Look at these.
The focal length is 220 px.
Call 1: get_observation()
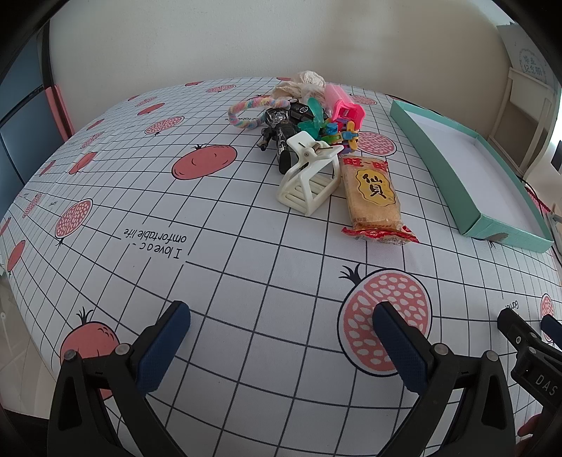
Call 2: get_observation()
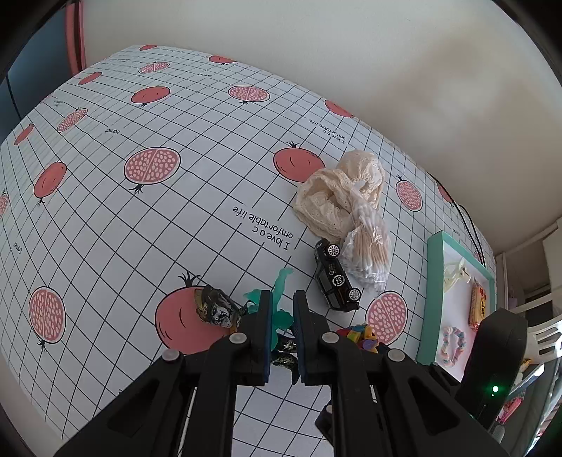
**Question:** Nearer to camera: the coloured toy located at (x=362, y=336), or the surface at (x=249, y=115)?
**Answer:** The coloured toy located at (x=362, y=336).

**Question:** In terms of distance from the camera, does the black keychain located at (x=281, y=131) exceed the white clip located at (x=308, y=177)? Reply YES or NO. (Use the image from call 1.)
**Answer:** YES.

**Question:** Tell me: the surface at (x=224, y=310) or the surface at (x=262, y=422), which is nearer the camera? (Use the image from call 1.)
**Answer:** The surface at (x=262, y=422).

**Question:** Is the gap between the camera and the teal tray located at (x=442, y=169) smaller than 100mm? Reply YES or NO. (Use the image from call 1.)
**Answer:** NO.

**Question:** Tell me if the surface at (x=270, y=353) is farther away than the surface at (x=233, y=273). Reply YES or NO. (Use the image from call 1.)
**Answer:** NO.

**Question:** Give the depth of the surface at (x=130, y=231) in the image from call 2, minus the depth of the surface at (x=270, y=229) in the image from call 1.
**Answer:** 25mm.

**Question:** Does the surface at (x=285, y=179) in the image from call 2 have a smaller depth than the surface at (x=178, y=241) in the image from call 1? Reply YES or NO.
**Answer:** NO.

